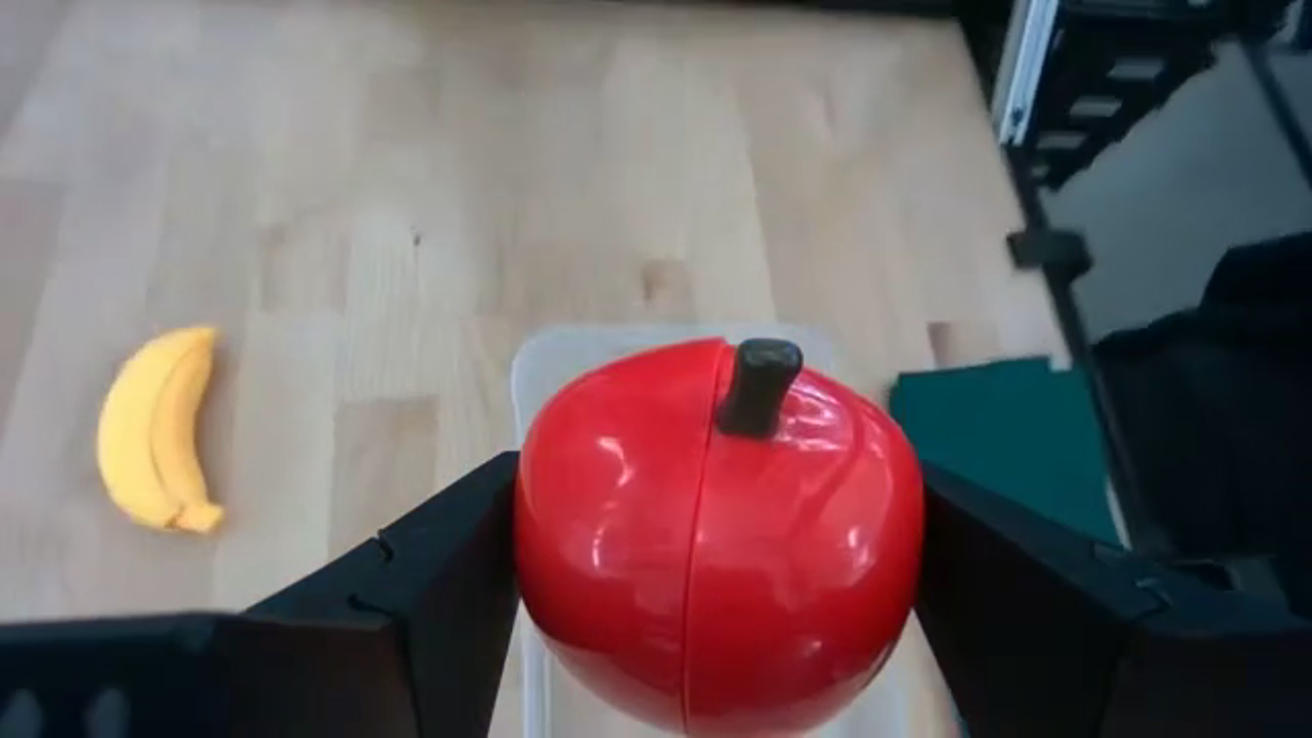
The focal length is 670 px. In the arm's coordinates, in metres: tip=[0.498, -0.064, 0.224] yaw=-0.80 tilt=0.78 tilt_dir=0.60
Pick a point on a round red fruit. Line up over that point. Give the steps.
Round red fruit: pixel (708, 536)
Spot straight below the gripper: (722, 490)
Gap right in the picture ≈ -0.010 m
Gap up in the picture ≈ -0.013 m
Picture right, in the arm's axes = (cos(yaw), sin(yaw)) = (cos(-0.80), sin(-0.80)) = (0.697, -0.717)
Picture up, in the arm's axes = (-sin(yaw), cos(yaw)) = (0.717, 0.697)
Move = gap right · picture right + gap up · picture up = -0.010 · (0.697, -0.717) + (-0.013) · (0.717, 0.697) = (-0.016, -0.002) m
Goal = tip + move = (0.498, -0.064) + (-0.016, -0.002) = (0.482, -0.066) m
Distance to move = √((-0.016)² + (-0.002)²) = 0.016 m
Lined up before the move (within 0.02 m)? 0.016 < 0.02, so yes
